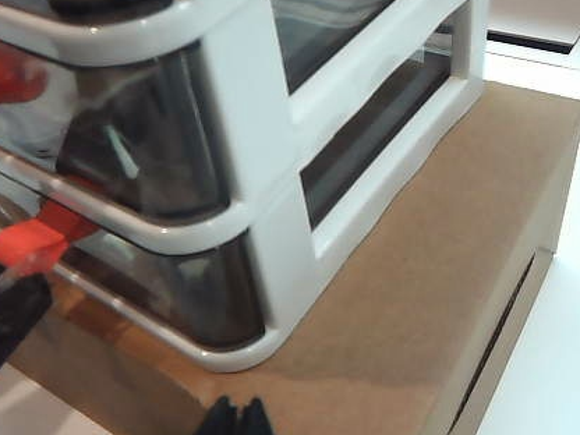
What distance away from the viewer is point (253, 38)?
121 millimetres

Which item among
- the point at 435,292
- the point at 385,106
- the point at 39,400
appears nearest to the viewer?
the point at 435,292

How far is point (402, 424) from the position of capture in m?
0.160

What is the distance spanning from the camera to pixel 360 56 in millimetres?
160

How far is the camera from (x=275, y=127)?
139mm

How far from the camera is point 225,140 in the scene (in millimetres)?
128

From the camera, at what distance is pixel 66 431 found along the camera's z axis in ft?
0.895

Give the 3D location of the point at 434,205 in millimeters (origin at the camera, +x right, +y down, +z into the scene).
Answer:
(48, -4, 209)

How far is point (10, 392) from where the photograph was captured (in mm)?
291

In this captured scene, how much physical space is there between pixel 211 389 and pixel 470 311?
0.075 meters

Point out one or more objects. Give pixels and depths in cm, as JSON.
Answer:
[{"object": "drawer", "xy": [161, 138], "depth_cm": 12.6}]

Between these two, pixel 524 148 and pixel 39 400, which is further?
pixel 39 400

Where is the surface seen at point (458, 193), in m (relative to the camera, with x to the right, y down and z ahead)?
(0.056, -0.008, 0.212)

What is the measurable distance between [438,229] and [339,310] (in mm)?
44

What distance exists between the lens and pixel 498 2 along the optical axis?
1.548 feet

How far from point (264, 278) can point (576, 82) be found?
0.311 metres

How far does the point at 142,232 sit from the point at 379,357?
0.239 ft

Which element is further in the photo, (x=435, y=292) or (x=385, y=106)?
(x=385, y=106)
